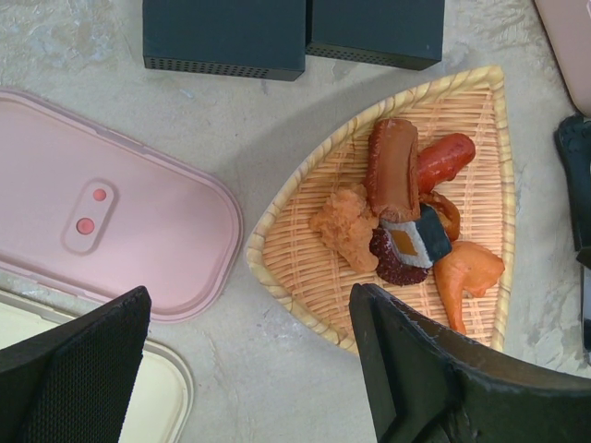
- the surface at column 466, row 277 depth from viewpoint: 30 cm
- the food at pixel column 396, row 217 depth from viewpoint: 24 cm
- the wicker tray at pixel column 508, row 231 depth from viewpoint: 32 cm
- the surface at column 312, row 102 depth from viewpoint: 28 cm
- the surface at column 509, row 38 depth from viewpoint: 33 cm
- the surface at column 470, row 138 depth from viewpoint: 30 cm
